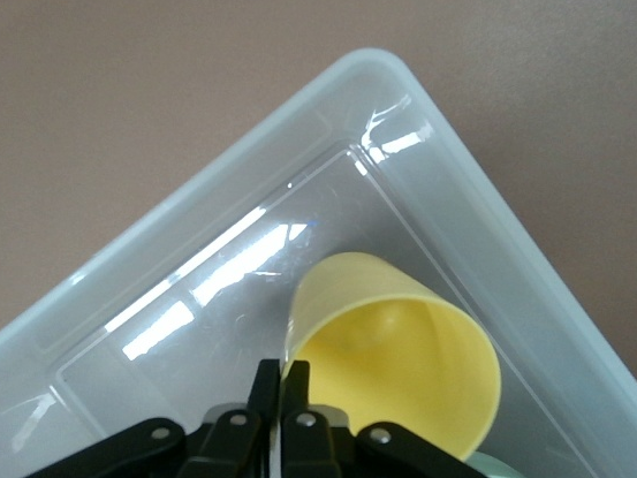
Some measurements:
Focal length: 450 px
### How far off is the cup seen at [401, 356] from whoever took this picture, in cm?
22.2cm

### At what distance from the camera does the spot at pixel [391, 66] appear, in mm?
140mm

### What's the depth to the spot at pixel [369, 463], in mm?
107mm

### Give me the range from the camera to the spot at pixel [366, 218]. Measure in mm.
244mm

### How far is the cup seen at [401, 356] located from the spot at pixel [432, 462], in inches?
4.8in

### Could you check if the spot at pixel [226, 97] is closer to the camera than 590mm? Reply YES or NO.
YES

